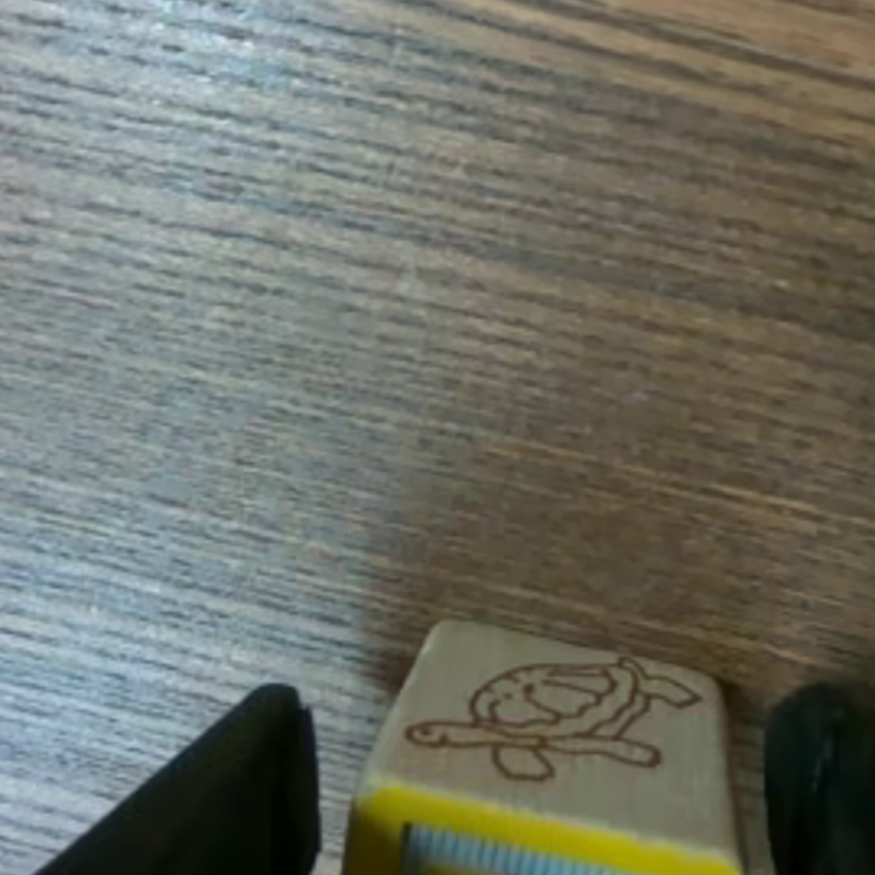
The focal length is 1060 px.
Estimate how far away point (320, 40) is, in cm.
10.0
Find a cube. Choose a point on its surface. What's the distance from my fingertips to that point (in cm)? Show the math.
Where the fingertips would meet: at (549, 740), depth ≈ 9.5 cm
Cube: at (544, 808), depth ≈ 7.9 cm
Forward = object depth - fingertip depth = 7.9 - 9.5 = -1.6 cm
Right of the fingertips ≈ 0.0 cm
Down from the fingertips ≈ 0.0 cm
Straight-line distance = sqrt(forward^2 + right^2 + down^2) = sqrt((-1.6)^2 + 0.0^2 + 0.0^2) = 1.6 cm
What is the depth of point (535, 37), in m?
0.098
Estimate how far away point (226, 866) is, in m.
0.072
